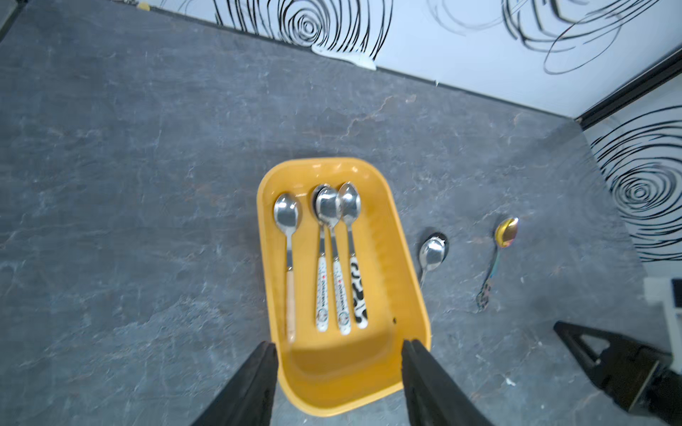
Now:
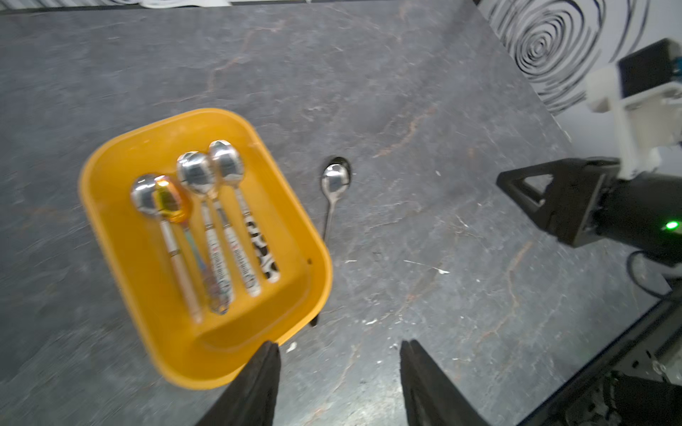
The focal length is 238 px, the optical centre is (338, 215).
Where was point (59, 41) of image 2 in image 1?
[251, 61]
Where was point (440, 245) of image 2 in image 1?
[511, 353]
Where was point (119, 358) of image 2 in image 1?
[222, 342]
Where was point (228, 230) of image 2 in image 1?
[336, 264]
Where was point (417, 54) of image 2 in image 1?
[522, 160]
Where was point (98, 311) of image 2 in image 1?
[218, 293]
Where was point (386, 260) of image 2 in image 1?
[460, 347]
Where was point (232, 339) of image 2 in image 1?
[314, 366]
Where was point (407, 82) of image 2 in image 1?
[509, 183]
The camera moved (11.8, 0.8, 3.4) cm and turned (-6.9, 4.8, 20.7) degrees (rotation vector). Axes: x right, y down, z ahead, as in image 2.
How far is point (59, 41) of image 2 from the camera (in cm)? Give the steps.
In image 1: (251, 61)
Lens distortion: small, but non-square pixels can throw off triangulation
Depth by eye ~ 32.8 cm
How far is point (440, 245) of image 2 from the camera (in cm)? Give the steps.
In image 1: (511, 353)
Lens distortion: small, but non-square pixels can throw off triangulation
Depth by eye ~ 35.2 cm
